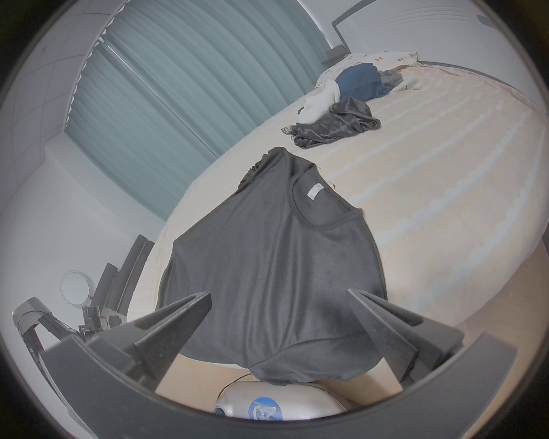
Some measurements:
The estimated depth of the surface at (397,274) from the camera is 11.8 cm.
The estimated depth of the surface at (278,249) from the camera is 23.0 cm.
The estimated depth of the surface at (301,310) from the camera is 15.2 cm.
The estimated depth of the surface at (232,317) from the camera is 20.1 cm.
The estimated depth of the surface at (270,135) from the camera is 69.5 cm.
